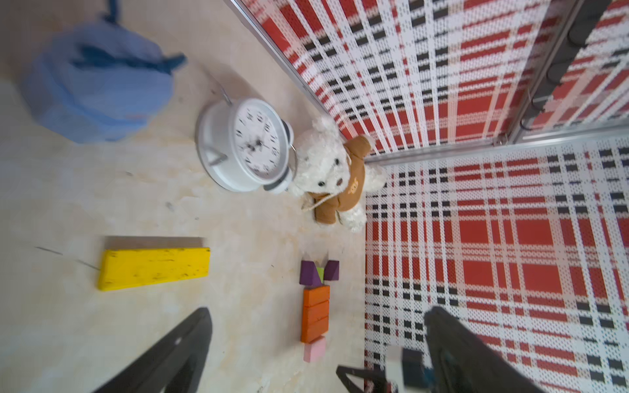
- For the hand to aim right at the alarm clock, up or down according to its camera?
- up
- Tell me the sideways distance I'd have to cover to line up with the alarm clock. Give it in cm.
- left: 8.7 cm
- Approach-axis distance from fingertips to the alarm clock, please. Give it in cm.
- 20.8 cm
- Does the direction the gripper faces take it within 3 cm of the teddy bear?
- no
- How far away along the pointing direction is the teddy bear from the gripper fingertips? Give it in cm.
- 29.6 cm
